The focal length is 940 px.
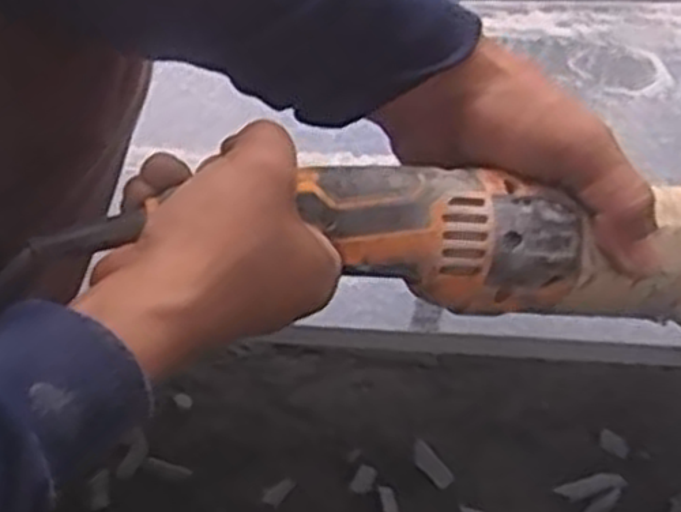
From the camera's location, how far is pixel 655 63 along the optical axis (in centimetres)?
79.4

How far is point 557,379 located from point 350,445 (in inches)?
7.26

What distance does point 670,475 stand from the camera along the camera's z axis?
750 mm

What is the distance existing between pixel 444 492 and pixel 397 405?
0.298ft

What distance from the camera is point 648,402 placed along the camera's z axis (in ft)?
2.594

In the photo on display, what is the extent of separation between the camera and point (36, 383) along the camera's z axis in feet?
0.983

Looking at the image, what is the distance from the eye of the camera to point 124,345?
32.4cm

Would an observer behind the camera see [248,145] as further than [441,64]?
No

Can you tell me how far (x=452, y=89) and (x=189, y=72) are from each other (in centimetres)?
34.1

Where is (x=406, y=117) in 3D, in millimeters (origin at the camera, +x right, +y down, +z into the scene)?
(29, -64, 473)

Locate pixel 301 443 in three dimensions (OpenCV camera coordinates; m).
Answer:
(-0.030, 0.147, 0.729)

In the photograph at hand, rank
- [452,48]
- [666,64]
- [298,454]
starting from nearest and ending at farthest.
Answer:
[452,48] < [298,454] < [666,64]

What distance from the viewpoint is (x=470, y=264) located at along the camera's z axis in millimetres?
440

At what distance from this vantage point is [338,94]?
0.466 meters

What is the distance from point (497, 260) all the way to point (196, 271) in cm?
14.7

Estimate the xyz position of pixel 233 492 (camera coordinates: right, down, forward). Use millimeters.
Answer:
(-80, 179, 693)

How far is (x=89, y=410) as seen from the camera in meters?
0.307

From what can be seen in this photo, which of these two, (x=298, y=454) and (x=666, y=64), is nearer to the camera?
(x=298, y=454)

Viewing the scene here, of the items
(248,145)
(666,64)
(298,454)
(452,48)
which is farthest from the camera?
(666,64)

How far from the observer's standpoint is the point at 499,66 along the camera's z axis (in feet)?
1.488

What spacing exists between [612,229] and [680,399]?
15.50 inches

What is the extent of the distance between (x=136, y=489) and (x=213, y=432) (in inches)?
3.10

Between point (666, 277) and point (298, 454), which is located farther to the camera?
point (298, 454)
